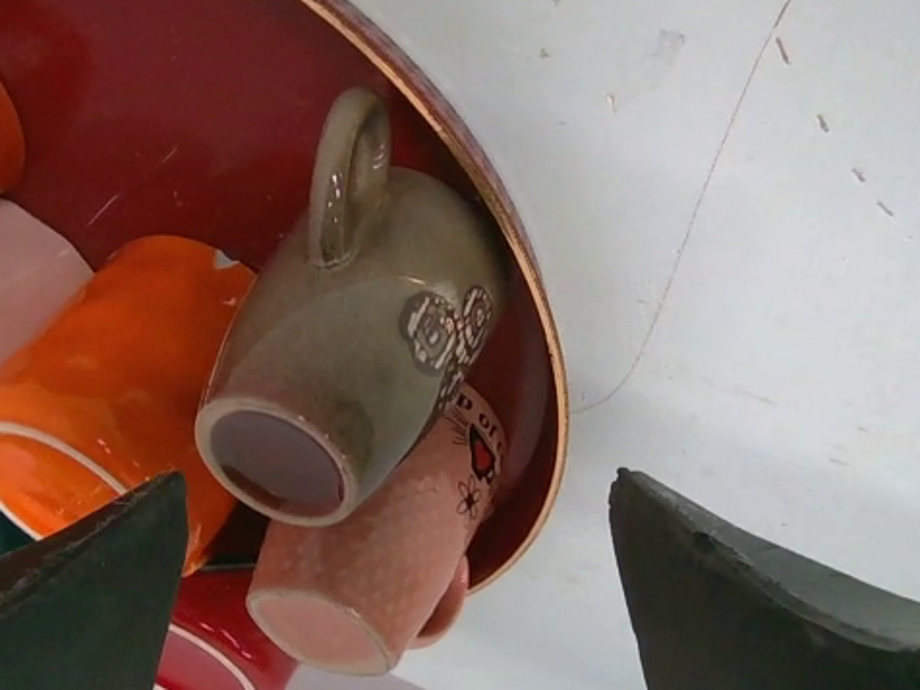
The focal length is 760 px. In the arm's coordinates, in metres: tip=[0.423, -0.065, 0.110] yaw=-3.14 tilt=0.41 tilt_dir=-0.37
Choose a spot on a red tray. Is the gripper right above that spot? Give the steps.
Red tray: pixel (172, 60)
Spot straight below the gripper: (520, 247)
Error right in the image ≈ -0.104 m
Error up in the image ≈ 0.038 m
Image right, in the arm's axes = (cos(yaw), sin(yaw)) = (cos(-3.14), sin(-3.14)) = (-1.000, -0.002)
Image up, in the arm's axes = (-sin(yaw), cos(yaw)) = (0.002, -1.000)
Move = error right × image right + error up × image up = -0.104 × (-1.000, -0.002) + 0.038 × (0.002, -1.000) = (0.104, -0.038) m
Target = tip + move = (0.423, -0.065) + (0.104, -0.038) = (0.527, -0.103) m
Distance to move = √(0.104² + (-0.038)²) = 0.111 m
Lined up (within 0.02 m)? 0.111 ≥ 0.02, so no
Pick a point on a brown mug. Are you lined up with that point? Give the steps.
Brown mug: pixel (360, 329)
Spot straight below the gripper: (520, 247)
Error right in the image ≈ -0.023 m
Error up in the image ≈ 0.006 m, after correcting for the viewing angle (in raw pixels, the point is below the landing spot)
Image right, in the arm's axes = (cos(yaw), sin(yaw)) = (cos(-3.14), sin(-3.14)) = (-1.000, -0.002)
Image up, in the arm's axes = (-sin(yaw), cos(yaw)) = (0.002, -1.000)
Move = error right × image right + error up × image up = -0.023 × (-1.000, -0.002) + 0.006 × (0.002, -1.000) = (0.023, -0.006) m
Target = tip + move = (0.423, -0.065) + (0.023, -0.006) = (0.446, -0.071) m
Distance to move = √(0.023² + (-0.006)²) = 0.024 m
Lined up (within 0.02 m)? 0.024 ≥ 0.02, so no
